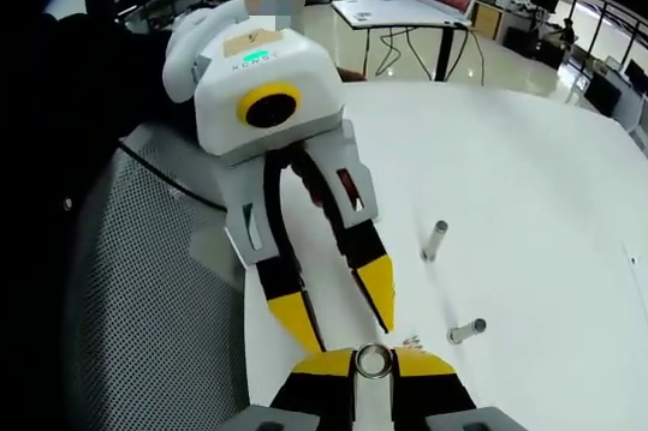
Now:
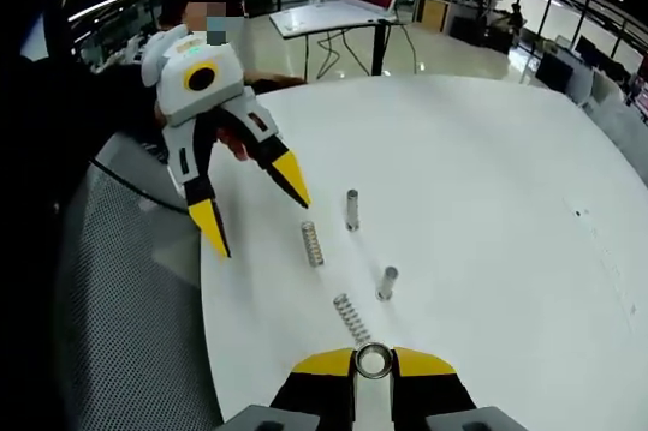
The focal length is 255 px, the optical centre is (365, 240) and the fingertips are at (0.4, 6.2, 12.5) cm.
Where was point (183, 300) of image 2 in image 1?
[221, 304]
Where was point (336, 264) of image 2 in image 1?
[407, 298]
